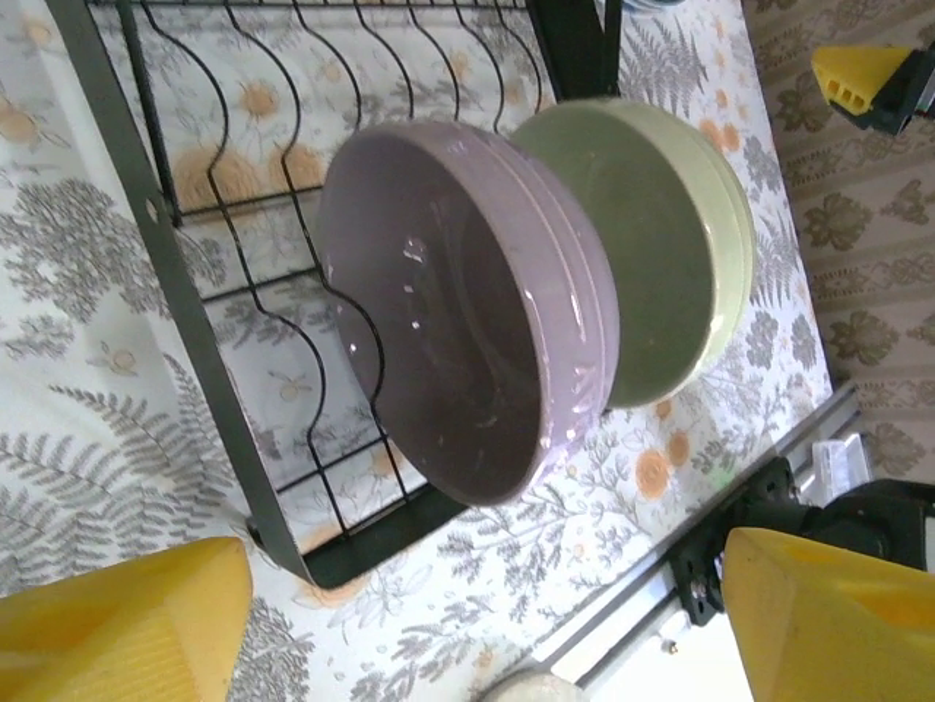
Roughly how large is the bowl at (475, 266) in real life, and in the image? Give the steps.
Actual span ~ 12.1 cm
Opposite edges: (408, 123), (539, 473)
Span in the image = sqrt((539 - 408)**2 + (473 - 123)**2) = 374 px
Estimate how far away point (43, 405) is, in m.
0.23
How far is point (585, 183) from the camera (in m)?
0.31
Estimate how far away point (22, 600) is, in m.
0.07
